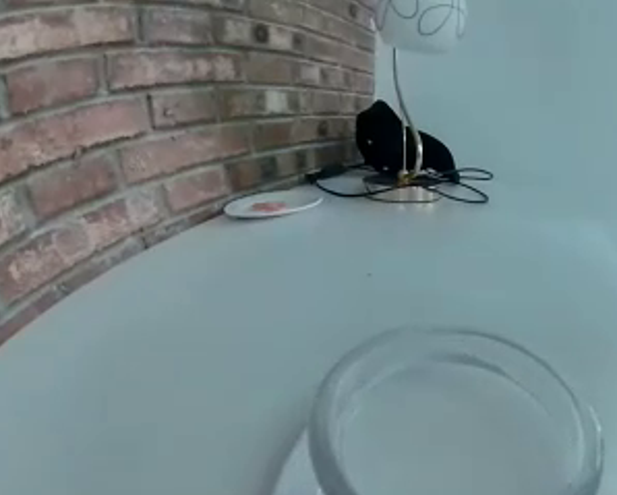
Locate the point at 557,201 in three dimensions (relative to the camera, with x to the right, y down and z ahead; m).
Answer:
(0.606, -0.163, 0.651)

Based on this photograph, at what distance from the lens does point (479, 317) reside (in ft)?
0.637

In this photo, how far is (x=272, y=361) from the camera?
0.634ft

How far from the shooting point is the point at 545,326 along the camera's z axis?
0.172 metres

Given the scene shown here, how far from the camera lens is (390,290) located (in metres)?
0.249

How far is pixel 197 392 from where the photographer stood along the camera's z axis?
18.0cm

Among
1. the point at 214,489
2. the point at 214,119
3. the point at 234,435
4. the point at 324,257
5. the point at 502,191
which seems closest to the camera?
the point at 214,489

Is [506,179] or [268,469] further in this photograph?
[506,179]

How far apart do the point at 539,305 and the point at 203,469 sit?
251 mm

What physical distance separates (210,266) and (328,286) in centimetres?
15.1

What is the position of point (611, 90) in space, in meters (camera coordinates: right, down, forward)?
(0.629, -0.442, 0.512)

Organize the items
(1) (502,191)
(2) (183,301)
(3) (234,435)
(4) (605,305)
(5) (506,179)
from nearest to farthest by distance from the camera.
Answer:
(3) (234,435)
(4) (605,305)
(2) (183,301)
(1) (502,191)
(5) (506,179)

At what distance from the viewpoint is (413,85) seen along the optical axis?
0.808 metres

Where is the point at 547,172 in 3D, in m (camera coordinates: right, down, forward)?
(0.564, -0.232, 0.654)

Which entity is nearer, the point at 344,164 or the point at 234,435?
the point at 234,435

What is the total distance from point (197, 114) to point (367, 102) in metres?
0.543

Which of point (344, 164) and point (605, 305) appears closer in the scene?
point (605, 305)

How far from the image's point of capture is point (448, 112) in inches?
30.41

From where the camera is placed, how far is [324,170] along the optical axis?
0.769 meters

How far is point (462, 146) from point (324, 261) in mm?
651

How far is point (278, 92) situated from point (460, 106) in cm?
44.3

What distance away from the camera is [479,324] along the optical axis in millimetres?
188

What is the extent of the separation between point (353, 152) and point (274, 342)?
2.467 ft
